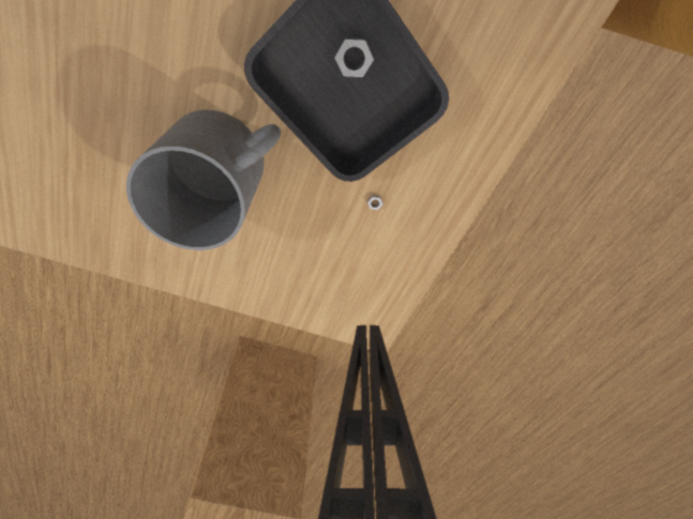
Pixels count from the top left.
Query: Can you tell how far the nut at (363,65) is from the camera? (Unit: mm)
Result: 325 millimeters
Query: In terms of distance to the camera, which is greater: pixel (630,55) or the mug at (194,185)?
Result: Pixel (630,55)
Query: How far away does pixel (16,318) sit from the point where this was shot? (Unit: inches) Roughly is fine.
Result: 65 inches
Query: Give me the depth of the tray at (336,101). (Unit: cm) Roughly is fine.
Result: 35 centimeters
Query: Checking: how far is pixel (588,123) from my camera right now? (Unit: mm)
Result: 1153 millimeters
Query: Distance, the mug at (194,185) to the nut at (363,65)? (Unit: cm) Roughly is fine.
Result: 19 centimeters
